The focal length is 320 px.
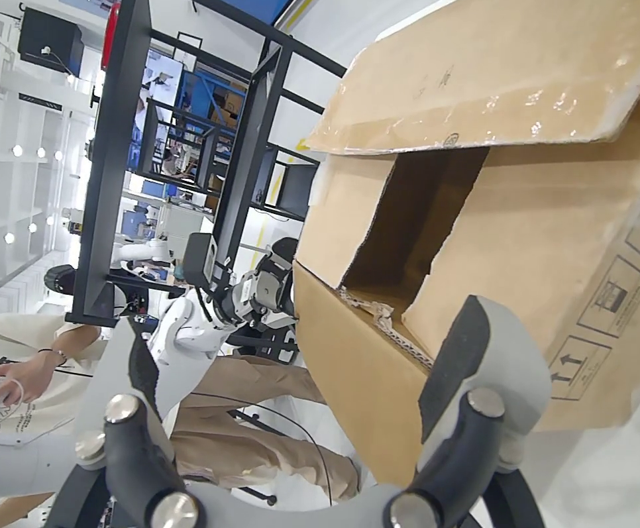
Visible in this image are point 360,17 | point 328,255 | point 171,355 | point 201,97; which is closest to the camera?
point 328,255

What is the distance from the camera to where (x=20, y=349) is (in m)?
0.78

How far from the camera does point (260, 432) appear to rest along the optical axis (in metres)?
0.88

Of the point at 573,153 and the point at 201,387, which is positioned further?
the point at 201,387

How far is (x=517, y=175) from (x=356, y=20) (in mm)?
2311

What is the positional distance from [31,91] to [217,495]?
227.83 inches

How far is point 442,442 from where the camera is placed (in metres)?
0.07

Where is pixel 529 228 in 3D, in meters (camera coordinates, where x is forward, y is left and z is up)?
(0.174, -0.112, 0.018)

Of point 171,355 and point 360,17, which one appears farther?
point 360,17

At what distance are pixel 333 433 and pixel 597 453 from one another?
121.3 centimetres

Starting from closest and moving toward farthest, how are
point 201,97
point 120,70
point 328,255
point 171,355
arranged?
1. point 328,255
2. point 171,355
3. point 120,70
4. point 201,97

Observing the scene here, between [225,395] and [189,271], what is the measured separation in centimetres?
54.7

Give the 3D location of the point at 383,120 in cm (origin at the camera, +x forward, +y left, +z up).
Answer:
(27.5, -5.1, 11.7)

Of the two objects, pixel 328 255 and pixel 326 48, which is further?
pixel 326 48

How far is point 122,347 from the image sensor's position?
95 mm

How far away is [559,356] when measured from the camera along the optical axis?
156 millimetres

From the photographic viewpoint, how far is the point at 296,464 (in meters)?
0.90

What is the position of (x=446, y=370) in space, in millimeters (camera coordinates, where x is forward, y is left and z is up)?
(90, -35, -31)

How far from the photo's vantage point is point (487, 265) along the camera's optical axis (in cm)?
19.2

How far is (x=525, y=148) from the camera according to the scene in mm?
191

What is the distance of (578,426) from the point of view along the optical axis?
188mm

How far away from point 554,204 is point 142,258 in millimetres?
1823

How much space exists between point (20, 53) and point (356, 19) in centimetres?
392.5
